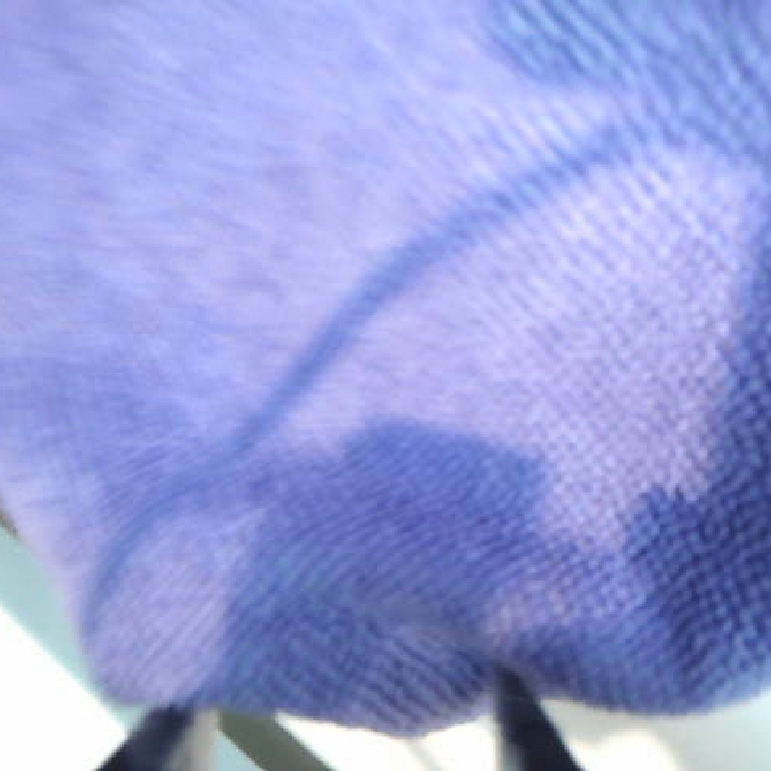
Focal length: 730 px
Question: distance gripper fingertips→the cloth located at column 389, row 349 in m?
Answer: 0.042

